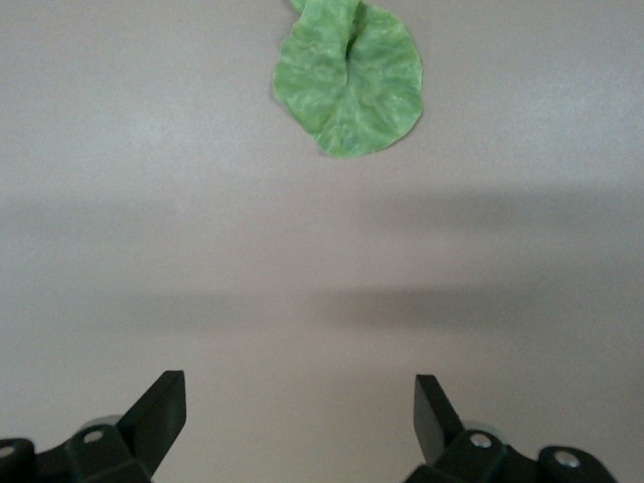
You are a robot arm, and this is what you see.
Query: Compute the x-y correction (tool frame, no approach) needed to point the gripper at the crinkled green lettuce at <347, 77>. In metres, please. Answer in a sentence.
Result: You'd go 0.027 metres to the right and 0.176 metres up.
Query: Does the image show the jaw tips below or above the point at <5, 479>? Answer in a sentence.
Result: The jaw tips appear above the point at <5, 479> in the image.
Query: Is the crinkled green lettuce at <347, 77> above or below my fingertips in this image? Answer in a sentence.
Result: The crinkled green lettuce at <347, 77> appears above the fingertips in the image.
